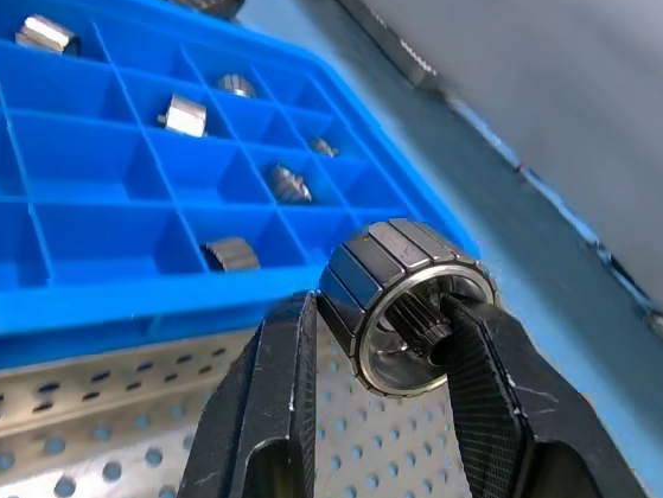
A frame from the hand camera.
the ribbed roller at (408, 308) vs the spot at (12, 1) nearer: The ribbed roller at (408, 308)
the spot at (397, 236) camera range: 10.2 cm
more distant: the spot at (445, 355) or the spot at (113, 403): The spot at (113, 403)
the spot at (337, 182) observed depth: 32.7 cm
closer: the spot at (65, 433) or the spot at (19, 368): The spot at (19, 368)
the spot at (397, 236) to the ribbed roller at (408, 308) straight line: 1.7 cm
